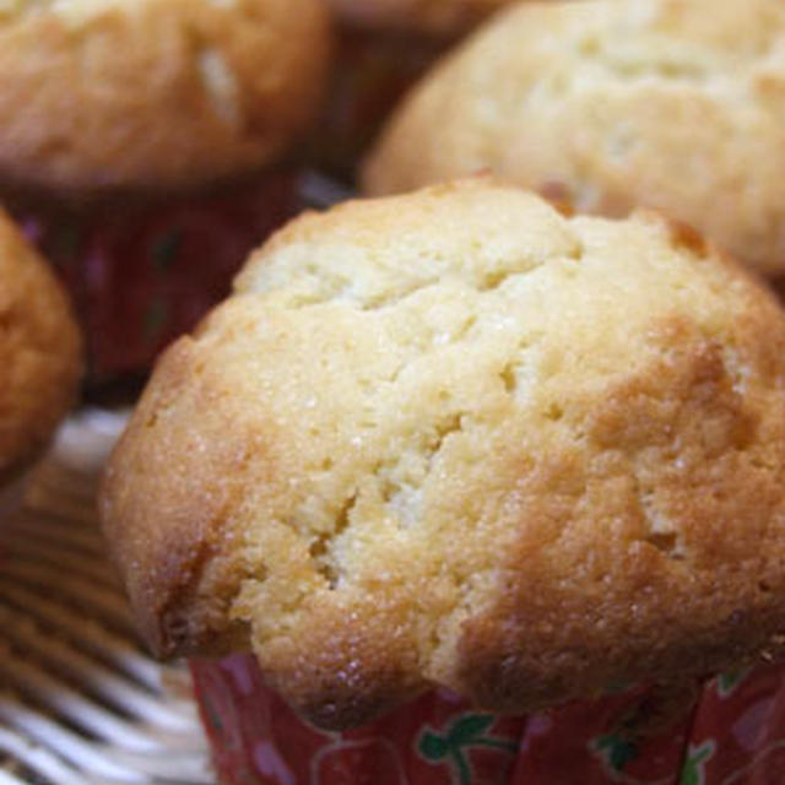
(1) what is distance of the red paper cupcake liner at [153, 263] to the camera
Report lengths in inches.
Solution: The red paper cupcake liner at [153, 263] sits about 14.8 inches away.
